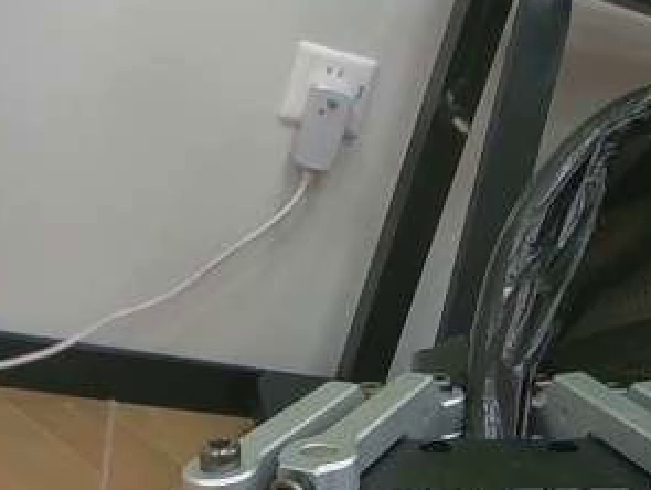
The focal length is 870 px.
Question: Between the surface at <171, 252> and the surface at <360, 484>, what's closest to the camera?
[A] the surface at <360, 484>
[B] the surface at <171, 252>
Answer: A

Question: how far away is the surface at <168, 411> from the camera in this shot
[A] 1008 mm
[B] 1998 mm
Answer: A

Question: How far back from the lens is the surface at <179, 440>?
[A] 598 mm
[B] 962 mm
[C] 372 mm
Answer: B

